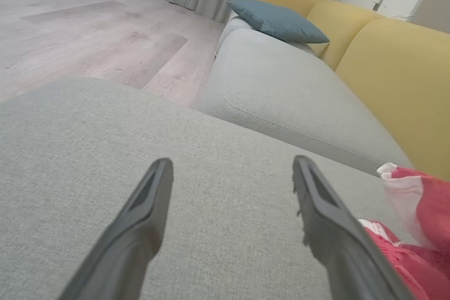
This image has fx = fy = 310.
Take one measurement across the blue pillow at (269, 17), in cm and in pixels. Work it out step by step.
Real span ≈ 65.4 cm
Endpoints: (227, 1), (328, 41)
Apparent span = √((328 - 227)² + (41 - 1)²) = 109 px
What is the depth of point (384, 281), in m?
0.062
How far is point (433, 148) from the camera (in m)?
0.800
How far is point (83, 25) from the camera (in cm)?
175.6
